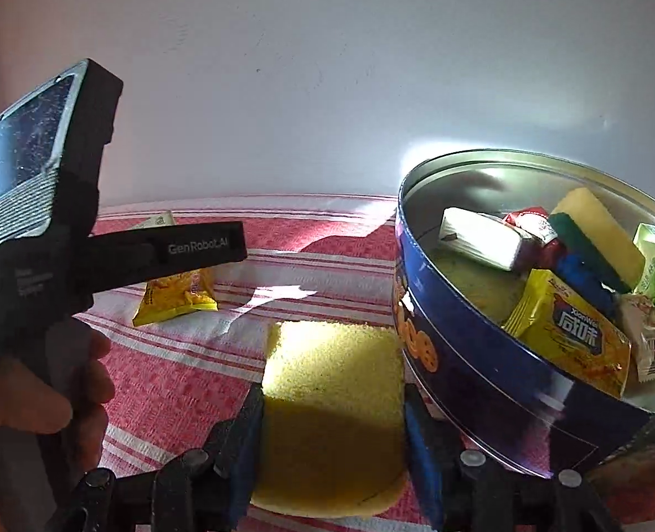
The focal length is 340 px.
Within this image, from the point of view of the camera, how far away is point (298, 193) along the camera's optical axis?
0.365 meters

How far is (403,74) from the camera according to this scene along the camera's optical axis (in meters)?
0.267

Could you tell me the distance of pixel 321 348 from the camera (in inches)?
4.25

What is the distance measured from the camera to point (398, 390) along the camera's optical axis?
0.102 meters

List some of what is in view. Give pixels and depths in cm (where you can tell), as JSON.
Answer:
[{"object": "blue round tin", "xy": [483, 366]}, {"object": "plain yellow sponge", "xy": [333, 366], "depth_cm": 10.4}]

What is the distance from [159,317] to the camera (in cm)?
19.6

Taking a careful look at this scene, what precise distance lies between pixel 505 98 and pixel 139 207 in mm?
431

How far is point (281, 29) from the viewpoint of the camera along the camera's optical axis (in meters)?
0.264

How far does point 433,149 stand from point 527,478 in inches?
11.62

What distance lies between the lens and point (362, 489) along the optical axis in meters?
0.084

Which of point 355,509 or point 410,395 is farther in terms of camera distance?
point 410,395

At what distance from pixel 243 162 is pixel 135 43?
0.211 m

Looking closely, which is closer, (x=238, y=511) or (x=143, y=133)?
(x=238, y=511)

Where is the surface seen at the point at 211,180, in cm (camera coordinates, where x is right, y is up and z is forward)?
(-13.6, 10.3, 38.3)

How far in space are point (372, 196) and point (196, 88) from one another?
22.5 cm

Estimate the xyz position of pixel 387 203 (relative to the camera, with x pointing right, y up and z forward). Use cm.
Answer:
(5.6, 5.9, 31.7)

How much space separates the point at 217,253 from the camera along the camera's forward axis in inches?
4.69

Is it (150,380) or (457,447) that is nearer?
(457,447)
